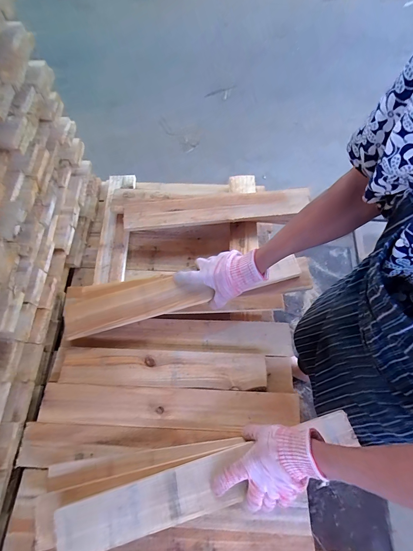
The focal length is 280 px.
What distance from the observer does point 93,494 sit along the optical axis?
436 mm

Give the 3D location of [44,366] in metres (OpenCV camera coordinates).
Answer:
(-0.359, 0.203, 0.603)

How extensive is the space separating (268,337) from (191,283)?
0.203 meters

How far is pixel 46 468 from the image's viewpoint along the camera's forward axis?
47.8 centimetres

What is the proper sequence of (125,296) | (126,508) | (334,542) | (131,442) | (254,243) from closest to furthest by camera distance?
(126,508) < (131,442) < (125,296) < (254,243) < (334,542)

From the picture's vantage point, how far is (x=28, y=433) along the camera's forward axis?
1.660 ft

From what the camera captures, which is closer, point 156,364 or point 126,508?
point 126,508

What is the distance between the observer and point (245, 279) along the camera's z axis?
20.70 inches

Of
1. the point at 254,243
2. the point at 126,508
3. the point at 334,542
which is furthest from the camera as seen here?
the point at 334,542

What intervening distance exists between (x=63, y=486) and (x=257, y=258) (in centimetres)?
51.6

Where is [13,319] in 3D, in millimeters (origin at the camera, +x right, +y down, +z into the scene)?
(-333, 77, 470)

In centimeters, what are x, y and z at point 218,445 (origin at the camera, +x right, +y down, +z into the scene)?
(2.0, 30.3, 49.0)

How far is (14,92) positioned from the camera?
46.2 cm

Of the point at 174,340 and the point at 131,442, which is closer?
the point at 131,442

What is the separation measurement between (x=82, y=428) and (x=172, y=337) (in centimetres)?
24.0

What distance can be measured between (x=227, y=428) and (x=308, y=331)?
364 millimetres

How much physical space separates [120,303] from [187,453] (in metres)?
0.311

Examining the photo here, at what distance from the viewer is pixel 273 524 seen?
454 mm

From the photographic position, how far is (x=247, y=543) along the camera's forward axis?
44.3 centimetres

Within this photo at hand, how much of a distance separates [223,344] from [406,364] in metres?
0.320

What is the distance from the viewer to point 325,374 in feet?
2.210

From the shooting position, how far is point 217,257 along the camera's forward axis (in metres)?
0.576
